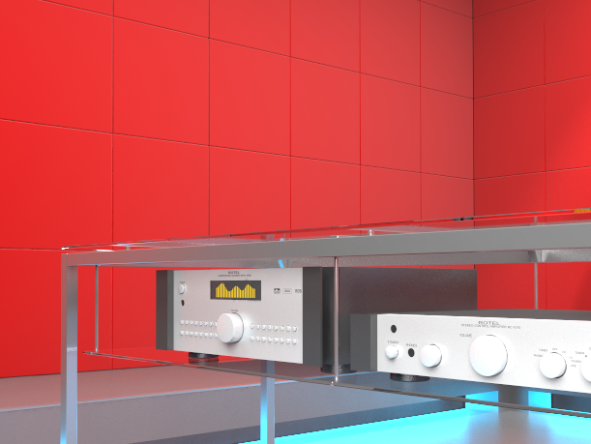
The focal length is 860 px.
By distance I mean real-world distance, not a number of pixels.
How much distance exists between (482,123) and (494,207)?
53cm

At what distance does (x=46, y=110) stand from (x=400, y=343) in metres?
2.68

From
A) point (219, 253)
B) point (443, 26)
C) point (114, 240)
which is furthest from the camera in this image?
point (443, 26)

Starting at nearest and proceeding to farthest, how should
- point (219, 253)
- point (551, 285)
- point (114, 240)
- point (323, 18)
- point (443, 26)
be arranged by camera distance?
point (219, 253) < point (114, 240) < point (323, 18) < point (551, 285) < point (443, 26)

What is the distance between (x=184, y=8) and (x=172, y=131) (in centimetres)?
57

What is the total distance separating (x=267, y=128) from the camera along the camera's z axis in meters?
4.23

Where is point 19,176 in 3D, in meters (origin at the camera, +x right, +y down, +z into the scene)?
(-1.08, -0.18, 3.37)

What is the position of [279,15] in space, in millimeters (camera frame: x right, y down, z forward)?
(-82, -1021, 4318)

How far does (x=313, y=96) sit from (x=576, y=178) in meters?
1.56

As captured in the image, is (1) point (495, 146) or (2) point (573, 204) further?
(1) point (495, 146)

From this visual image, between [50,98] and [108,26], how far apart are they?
0.43 meters

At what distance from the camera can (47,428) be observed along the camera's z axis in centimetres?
254

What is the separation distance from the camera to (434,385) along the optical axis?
1.11 meters

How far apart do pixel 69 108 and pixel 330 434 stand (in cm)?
170

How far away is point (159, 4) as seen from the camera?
3.85 metres

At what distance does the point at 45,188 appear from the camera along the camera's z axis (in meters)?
3.44

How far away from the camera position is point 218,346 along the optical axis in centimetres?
141

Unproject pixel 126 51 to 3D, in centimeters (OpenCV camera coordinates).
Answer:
(-73, -73, 372)

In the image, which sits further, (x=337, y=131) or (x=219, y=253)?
(x=337, y=131)

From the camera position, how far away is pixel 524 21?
5093 millimetres

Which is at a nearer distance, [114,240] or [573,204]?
[114,240]

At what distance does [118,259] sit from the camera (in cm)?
158

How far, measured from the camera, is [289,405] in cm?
317
